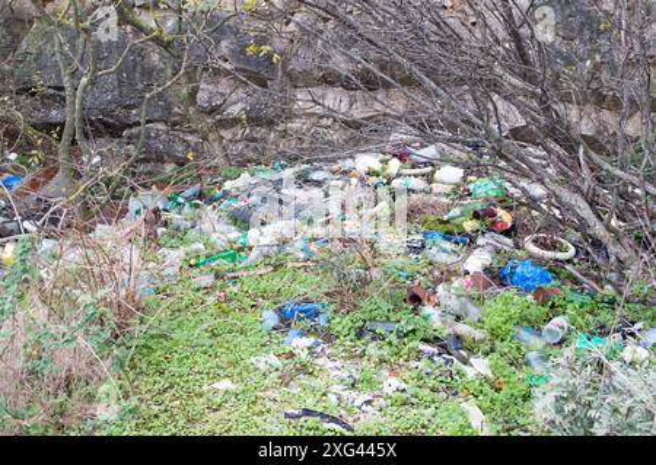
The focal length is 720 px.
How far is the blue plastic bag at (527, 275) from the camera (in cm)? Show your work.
Edges: (503, 267), (550, 283)
Physical size: about 25.0 cm
Size in the image = sqrt((550 - 503)^2 + (283 - 267)^2) = 50 px
Depth = focal length * physical size / size in the image = 720 * 25.0 / 50 = 360.0 cm
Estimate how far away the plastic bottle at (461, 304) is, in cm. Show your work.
Edges: (435, 289), (480, 317)
Physical size: about 23.7 cm
Size in the image = sqrt((480 - 435)^2 + (317 - 289)^2) = 53 px
Depth = focal length * physical size / size in the image = 720 * 23.7 / 53 = 322.0 cm
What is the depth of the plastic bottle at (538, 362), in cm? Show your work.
Edges: (536, 349), (536, 373)
Physical size: about 9.3 cm
Size in the image = 373 - 349 = 24 px
Depth = focal length * physical size / size in the image = 720 * 9.3 / 24 = 279.0 cm
